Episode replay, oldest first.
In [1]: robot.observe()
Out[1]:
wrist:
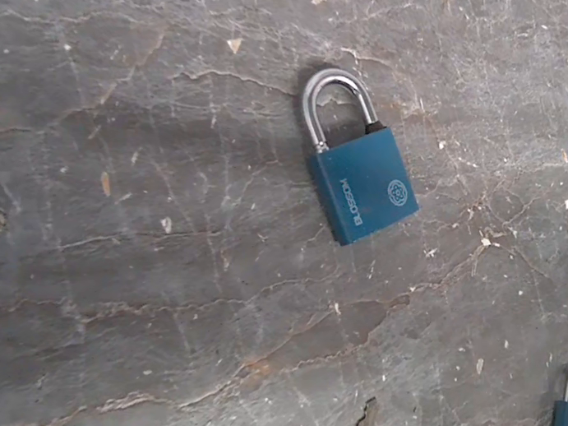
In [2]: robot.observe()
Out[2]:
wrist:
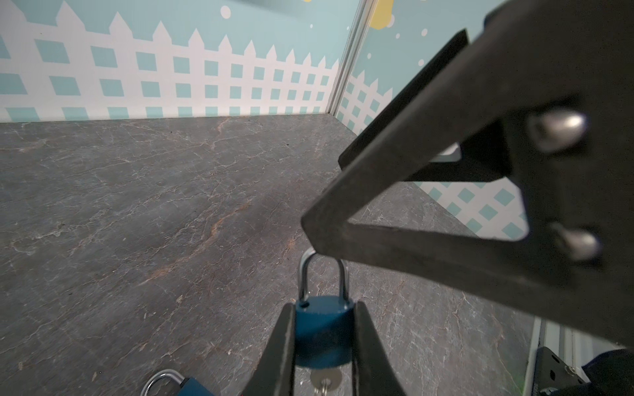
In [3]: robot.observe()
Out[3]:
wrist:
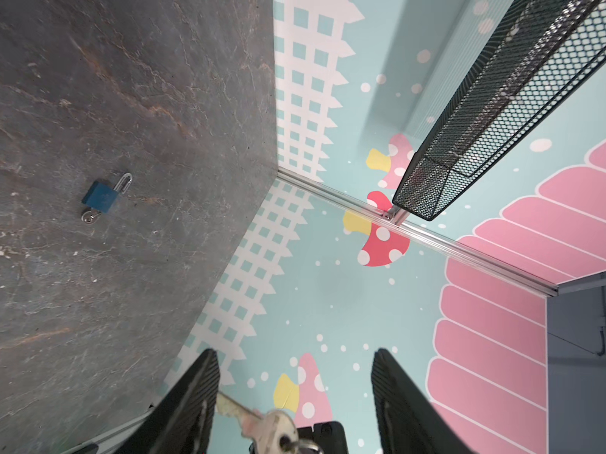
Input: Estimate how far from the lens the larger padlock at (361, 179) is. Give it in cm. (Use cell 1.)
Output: 21.4 cm
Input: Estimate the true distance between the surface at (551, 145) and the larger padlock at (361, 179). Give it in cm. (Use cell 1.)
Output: 13.2 cm
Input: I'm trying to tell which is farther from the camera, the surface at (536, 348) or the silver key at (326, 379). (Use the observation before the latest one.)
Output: The surface at (536, 348)
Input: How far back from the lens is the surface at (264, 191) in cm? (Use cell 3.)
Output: 80.4 cm
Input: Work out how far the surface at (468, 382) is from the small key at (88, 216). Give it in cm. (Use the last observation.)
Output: 90.4 cm
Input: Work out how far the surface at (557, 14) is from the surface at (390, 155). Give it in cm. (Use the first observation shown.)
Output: 15.5 cm
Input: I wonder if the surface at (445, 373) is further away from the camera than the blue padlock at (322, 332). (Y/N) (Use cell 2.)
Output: Y
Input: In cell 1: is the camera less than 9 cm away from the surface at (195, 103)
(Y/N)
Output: N
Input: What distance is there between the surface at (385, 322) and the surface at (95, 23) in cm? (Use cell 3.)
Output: 81.2 cm
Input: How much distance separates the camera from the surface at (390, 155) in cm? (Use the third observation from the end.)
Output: 22.1 cm
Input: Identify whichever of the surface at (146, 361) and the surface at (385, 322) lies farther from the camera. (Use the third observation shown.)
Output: The surface at (385, 322)
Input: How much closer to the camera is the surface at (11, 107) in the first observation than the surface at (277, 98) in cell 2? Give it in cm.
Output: 47.7 cm
